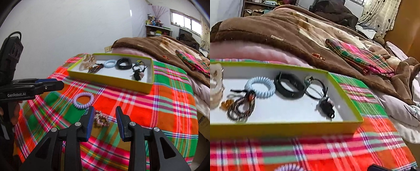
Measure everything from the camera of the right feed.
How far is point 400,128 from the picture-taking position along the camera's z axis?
660 millimetres

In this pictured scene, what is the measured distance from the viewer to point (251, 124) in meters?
0.178

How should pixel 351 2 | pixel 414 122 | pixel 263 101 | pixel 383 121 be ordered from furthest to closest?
pixel 351 2 > pixel 414 122 > pixel 383 121 > pixel 263 101

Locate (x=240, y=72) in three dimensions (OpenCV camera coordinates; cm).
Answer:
(-13.6, -3.0, 29.2)

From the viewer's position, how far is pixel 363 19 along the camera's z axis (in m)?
2.524

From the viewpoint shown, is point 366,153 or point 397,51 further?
point 397,51

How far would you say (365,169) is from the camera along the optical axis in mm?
232

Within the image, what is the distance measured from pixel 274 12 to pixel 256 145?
38.23 inches

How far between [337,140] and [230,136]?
16.6 cm

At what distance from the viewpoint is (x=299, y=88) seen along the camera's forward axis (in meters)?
0.324

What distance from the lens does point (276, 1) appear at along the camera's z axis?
215.9cm

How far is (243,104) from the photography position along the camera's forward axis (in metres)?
0.238

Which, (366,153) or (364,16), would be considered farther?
(364,16)

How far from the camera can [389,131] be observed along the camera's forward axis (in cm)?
35.7

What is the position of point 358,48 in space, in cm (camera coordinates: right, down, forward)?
(28.6, -24.9, 106.1)

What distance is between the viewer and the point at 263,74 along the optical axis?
12.51 inches

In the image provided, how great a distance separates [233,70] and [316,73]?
0.573ft

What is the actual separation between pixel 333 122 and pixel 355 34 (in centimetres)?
177.9

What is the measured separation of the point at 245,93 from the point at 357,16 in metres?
2.699

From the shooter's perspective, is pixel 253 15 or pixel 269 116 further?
pixel 253 15

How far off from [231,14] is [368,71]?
1.781m

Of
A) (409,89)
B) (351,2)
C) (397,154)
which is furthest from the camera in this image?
(351,2)

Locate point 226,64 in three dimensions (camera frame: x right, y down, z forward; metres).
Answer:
(-0.155, -0.044, 0.274)
